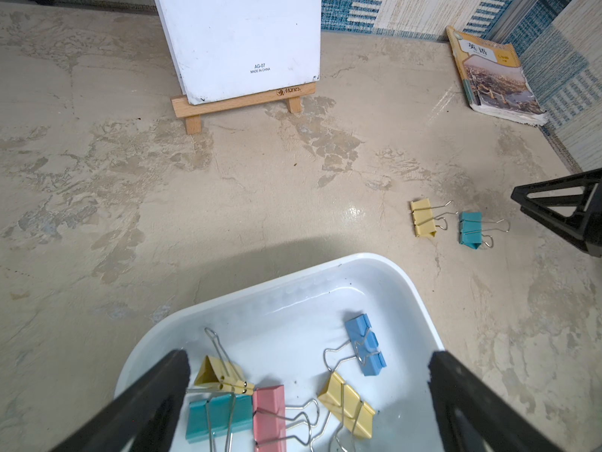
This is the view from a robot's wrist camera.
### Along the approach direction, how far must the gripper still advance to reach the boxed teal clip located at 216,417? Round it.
5 cm

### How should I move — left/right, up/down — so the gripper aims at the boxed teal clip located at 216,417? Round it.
left by 8 cm; down by 14 cm

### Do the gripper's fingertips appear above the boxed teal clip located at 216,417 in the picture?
yes

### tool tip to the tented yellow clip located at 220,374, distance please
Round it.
13 cm

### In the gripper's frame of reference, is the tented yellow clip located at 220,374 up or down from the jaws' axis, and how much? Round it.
down by 10 cm

